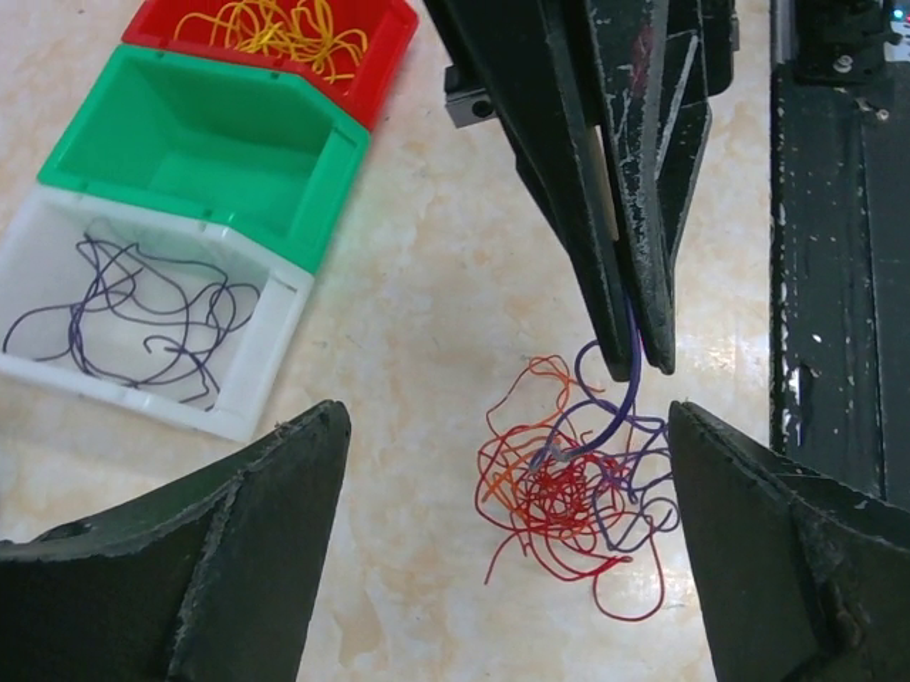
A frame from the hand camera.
Q1. What does the teal plastic tub seen at (209, 141) measure lengthwise?
A. 294 millimeters
B. 186 millimeters
A1. B

